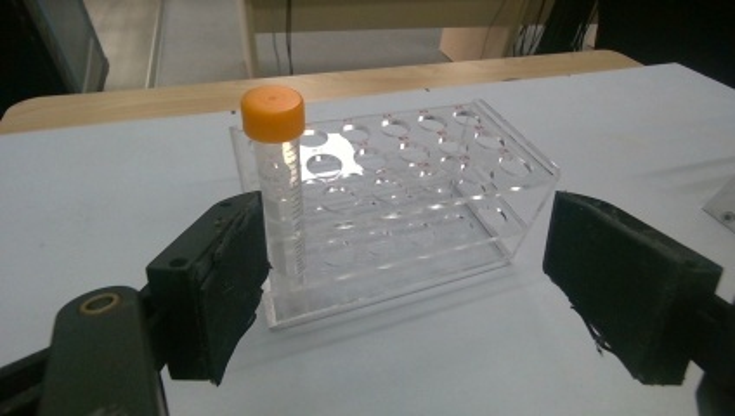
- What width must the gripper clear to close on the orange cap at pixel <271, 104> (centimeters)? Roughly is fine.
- 2cm
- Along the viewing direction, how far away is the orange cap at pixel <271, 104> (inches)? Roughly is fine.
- 5in
